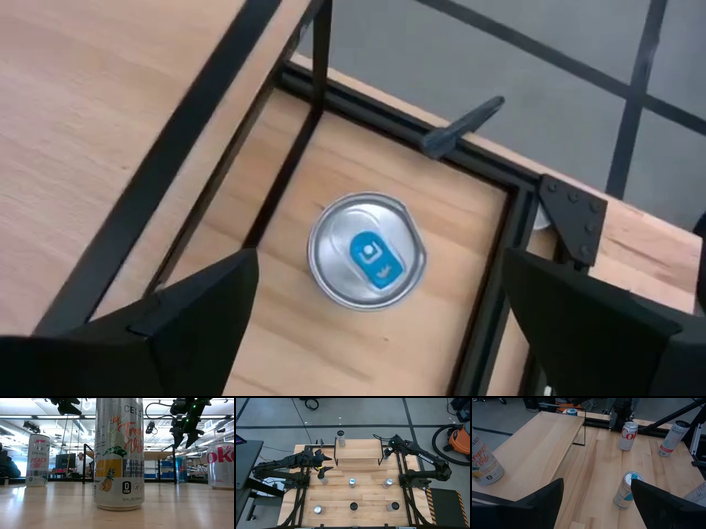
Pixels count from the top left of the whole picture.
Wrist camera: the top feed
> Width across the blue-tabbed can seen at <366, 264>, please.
5.1cm
